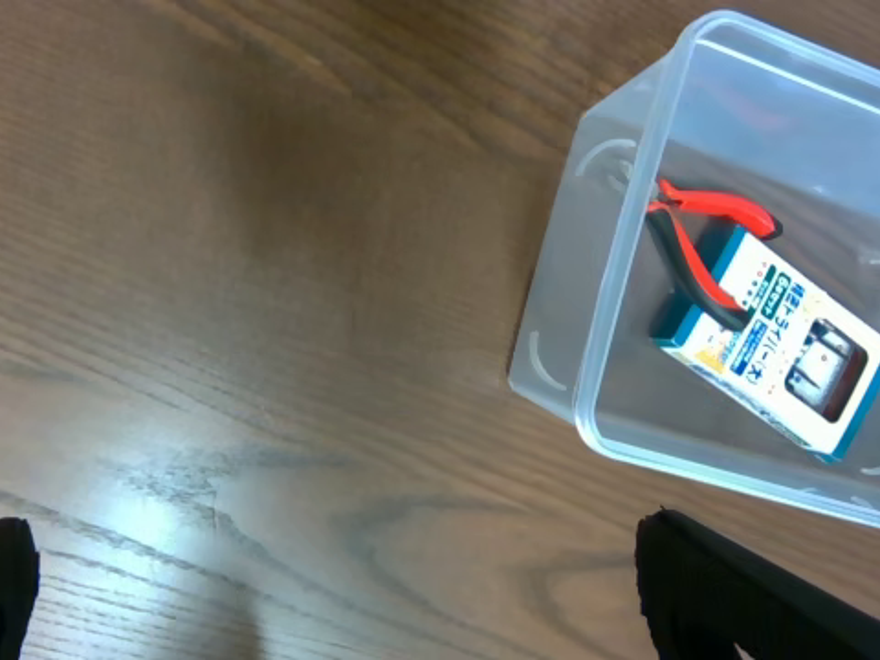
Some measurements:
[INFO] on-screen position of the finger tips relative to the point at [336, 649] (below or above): Above.
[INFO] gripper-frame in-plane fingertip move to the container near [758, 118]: Right by 20 cm and up by 4 cm.
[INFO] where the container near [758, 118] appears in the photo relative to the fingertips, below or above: Above.
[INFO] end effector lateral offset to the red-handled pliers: Right by 21 cm.
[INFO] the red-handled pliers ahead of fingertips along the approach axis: 26 cm.
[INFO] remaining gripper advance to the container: 25 cm.
